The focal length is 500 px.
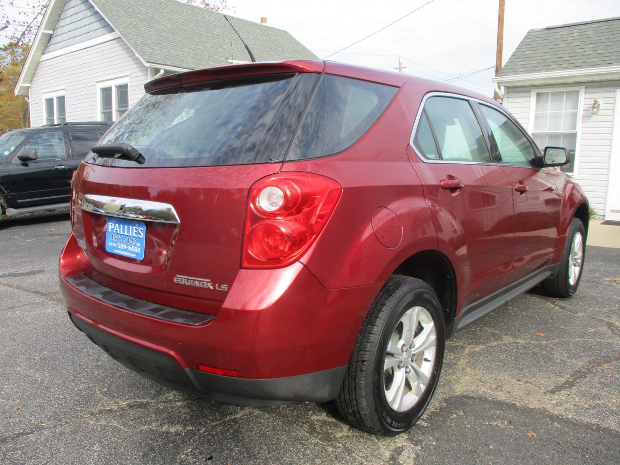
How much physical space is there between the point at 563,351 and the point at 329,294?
2320 millimetres

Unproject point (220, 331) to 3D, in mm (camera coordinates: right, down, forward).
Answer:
(-338, 374, 1898)

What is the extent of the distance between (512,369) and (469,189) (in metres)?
1.20

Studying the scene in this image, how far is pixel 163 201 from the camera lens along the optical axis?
6.95 feet

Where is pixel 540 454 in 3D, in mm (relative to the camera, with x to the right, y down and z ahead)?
(1040, 1001, 2260)

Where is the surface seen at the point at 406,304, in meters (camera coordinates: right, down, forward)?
(0.44, 0.33, 2.29)

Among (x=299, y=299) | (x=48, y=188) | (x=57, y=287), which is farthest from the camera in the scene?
(x=48, y=188)

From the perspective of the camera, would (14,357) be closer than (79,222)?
No

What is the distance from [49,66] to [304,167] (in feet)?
64.2

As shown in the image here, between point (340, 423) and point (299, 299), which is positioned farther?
point (340, 423)

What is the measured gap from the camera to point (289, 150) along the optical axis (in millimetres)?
2006

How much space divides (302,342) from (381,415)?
62 cm

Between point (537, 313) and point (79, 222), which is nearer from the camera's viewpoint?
point (79, 222)

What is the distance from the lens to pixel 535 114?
10.8 metres

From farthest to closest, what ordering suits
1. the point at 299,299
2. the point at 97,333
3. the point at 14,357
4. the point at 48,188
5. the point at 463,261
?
the point at 48,188, the point at 14,357, the point at 463,261, the point at 97,333, the point at 299,299

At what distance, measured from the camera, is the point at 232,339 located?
1.88 metres

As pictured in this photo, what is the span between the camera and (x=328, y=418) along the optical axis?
2.57 meters

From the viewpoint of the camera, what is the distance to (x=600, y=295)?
486 centimetres

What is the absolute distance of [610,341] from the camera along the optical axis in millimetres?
3637

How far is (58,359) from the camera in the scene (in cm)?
332

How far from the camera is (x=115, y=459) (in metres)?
2.23

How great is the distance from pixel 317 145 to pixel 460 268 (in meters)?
1.19

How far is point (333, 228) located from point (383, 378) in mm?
773
